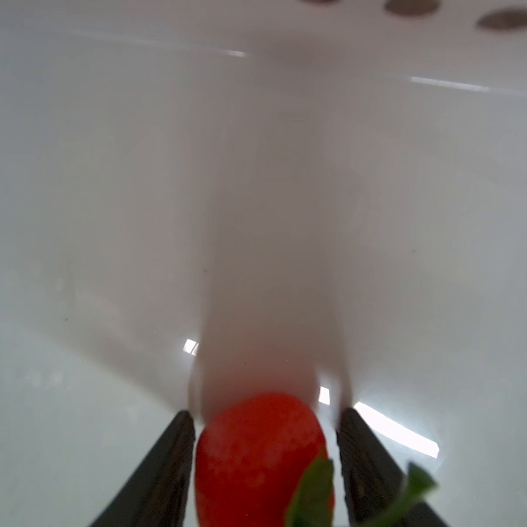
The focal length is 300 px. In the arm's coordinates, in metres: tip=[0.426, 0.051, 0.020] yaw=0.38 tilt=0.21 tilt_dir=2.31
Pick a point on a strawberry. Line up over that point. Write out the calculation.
Strawberry: pixel (256, 456)
Where the gripper would land: (268, 426)
Error right in the image ~ -0.002 m
Error up in the image ~ 0.007 m (measured parallel to the ground, though from here the point appears below the landing spot)
Image right, in the arm's axes = (cos(yaw), sin(yaw)) = (cos(0.38), sin(0.38)) = (0.929, 0.371)
Image up, in the arm's axes = (-sin(yaw), cos(yaw)) = (-0.371, 0.929)
Move = error right * image right + error up * image up = -0.002 * (0.929, 0.371) + 0.007 * (-0.371, 0.929) = (-0.004, 0.006) m
Goal = tip + move = (0.426, 0.051) + (-0.004, 0.006) = (0.422, 0.057) m
Distance to move = sqrt((-0.004)**2 + 0.006**2) = 0.007 m
Lined up already (within 0.02 m)? 0.007 < 0.02, so yes
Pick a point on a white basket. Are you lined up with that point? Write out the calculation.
White basket: pixel (37, 228)
Where the gripper would land: (268, 426)
Error right in the image ~ -0.066 m
Error up in the image ~ 0.060 m
Image right, in the arm's axes = (cos(yaw), sin(yaw)) = (cos(0.38), sin(0.38)) = (0.929, 0.371)
Image up, in the arm's axes = (-sin(yaw), cos(yaw)) = (-0.371, 0.929)
Move = error right * image right + error up * image up = -0.066 * (0.929, 0.371) + 0.060 * (-0.371, 0.929) = (-0.084, 0.031) m
Goal = tip + move = (0.426, 0.051) + (-0.084, 0.031) = (0.342, 0.082) m
Distance to move = sqrt((-0.084)**2 + 0.031**2) = 0.090 m
Lined up (within 0.02 m)? 0.090 >= 0.02, so no
